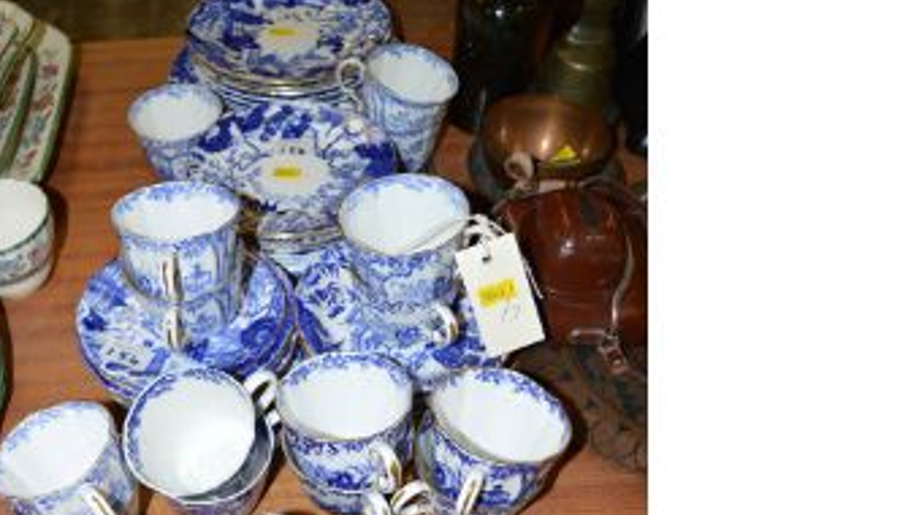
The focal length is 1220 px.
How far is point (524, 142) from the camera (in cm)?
94.0
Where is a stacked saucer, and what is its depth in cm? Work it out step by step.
Position in the image: (182, 294)
Opposite edges: (79, 348), (253, 256)
Span in pixels = √((253 - 79)² + (348 - 256)²) = 197 px
Actual span ≈ 13.2 cm
Depth = focal length · actual span / span in pixels = 1220 · 13.2 / 197 = 81.7 cm
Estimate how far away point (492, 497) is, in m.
0.730
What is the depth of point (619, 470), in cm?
80.2
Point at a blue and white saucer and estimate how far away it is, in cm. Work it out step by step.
Position in the image: (147, 348)
Opposite edges: (79, 340), (294, 326)
Span in pixels = √((294 - 79)² + (340 - 326)²) = 215 px
Actual span ≈ 14.5 cm
Depth = focal length · actual span / span in pixels = 1220 · 14.5 / 215 = 82.3 cm
